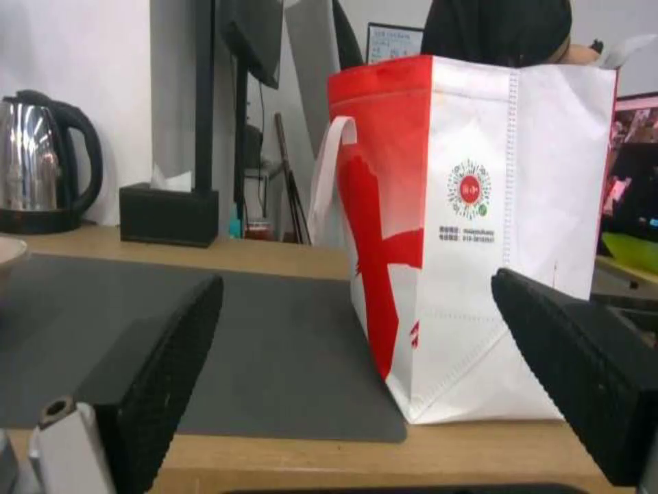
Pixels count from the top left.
Which is more close to camera, the point at (124, 224) or the point at (530, 105)? Answer in a sentence. -> The point at (530, 105) is closer.
How far does the point at (42, 215) lie from the point of view of this shot? Tell me briefly. -> Close to 75.2 centimetres.
10 centimetres: is the point at (360, 447) farther than that from the camera? -> yes
Is the point at (452, 264) more in the foreground than the point at (342, 339)? -> yes
Is the point at (44, 359) more than 54 centimetres from where the picture was taken? -> no
Can you measure the point at (42, 215) to the point at (360, 447)? Tell me briefly. -> About 83.1 centimetres.
